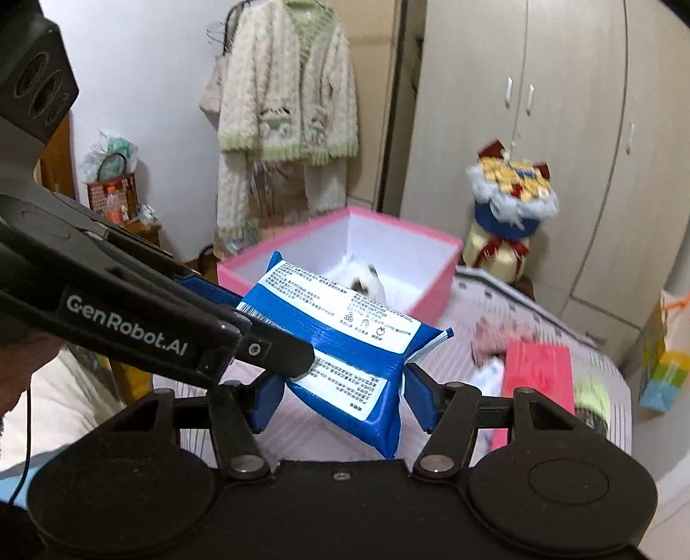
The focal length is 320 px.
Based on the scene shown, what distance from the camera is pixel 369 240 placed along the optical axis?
1.771 ft

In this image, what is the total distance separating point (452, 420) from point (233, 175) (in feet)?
3.669

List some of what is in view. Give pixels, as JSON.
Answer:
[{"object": "box", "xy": [436, 267]}]

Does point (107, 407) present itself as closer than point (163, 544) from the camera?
No

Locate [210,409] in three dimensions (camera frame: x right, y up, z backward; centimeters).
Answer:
(-3.6, -3.1, -8.0)

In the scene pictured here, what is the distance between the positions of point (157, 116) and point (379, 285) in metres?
1.395

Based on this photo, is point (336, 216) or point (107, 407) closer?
point (336, 216)

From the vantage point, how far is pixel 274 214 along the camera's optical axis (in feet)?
5.516

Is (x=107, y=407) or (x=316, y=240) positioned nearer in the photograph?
(x=316, y=240)

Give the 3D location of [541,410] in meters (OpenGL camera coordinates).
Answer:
(0.056, -0.032, -0.074)

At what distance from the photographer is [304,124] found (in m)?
1.025

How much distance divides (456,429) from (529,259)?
109.3 cm

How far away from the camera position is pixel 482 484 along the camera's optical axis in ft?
0.151

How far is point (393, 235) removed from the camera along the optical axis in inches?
19.94

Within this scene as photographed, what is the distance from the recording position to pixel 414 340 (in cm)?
14.7

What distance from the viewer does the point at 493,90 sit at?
77.9 cm

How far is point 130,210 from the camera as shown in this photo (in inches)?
41.20

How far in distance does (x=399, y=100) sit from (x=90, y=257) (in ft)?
4.486
